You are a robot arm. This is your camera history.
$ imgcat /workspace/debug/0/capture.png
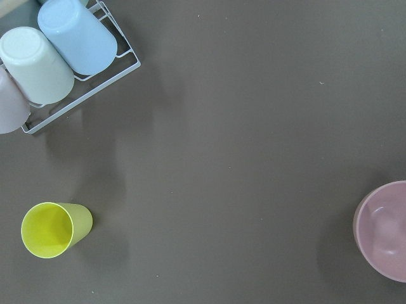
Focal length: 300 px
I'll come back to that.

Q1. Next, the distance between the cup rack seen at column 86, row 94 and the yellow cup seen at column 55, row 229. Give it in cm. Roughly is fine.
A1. About 22 cm.

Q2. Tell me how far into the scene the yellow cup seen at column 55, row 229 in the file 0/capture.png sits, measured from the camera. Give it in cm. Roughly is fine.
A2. About 45 cm.

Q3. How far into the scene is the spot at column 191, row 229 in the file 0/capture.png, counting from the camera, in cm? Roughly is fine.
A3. About 46 cm.

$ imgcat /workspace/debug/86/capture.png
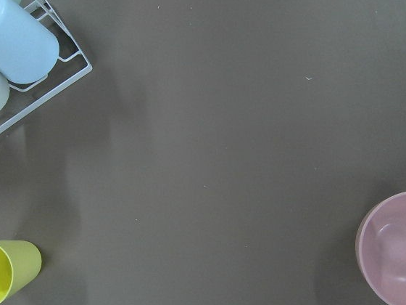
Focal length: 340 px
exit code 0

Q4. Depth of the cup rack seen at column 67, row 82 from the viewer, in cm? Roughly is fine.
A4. About 46 cm.

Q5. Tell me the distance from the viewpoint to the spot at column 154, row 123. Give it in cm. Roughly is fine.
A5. About 45 cm.

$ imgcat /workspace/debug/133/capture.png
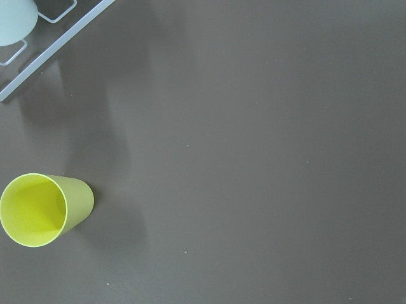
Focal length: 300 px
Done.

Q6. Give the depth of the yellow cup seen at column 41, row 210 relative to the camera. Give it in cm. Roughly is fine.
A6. About 35 cm.

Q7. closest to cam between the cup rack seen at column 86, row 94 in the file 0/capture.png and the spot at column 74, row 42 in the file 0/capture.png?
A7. The spot at column 74, row 42 in the file 0/capture.png.

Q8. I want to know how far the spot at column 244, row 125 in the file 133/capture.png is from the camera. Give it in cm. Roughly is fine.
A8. About 36 cm.

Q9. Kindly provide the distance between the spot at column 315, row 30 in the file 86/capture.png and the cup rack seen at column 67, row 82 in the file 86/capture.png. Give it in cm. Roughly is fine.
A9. About 34 cm.

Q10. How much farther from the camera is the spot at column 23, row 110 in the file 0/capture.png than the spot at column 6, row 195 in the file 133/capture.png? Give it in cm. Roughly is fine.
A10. 9 cm.

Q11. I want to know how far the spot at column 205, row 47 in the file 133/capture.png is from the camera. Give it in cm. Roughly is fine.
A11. About 37 cm.

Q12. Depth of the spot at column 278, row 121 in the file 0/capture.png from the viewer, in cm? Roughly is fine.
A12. About 46 cm.

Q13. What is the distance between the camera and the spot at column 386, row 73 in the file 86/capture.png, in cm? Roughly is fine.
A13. About 45 cm.

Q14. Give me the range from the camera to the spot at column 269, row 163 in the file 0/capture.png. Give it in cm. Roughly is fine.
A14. About 46 cm.

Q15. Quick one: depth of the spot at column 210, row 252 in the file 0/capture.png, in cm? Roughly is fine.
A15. About 45 cm.

